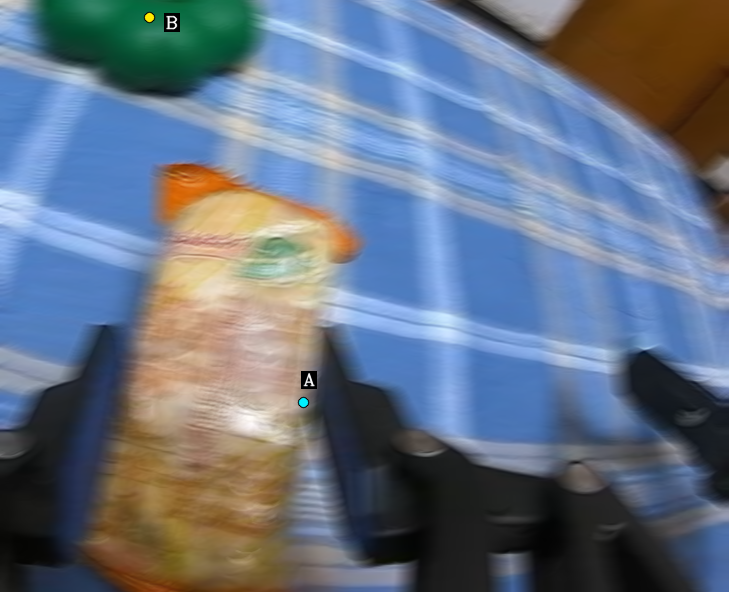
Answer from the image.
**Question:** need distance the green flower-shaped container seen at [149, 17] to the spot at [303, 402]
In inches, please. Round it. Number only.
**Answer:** 6

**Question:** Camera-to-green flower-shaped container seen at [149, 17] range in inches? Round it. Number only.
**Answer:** 7

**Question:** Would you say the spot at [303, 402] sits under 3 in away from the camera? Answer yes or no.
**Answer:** No.

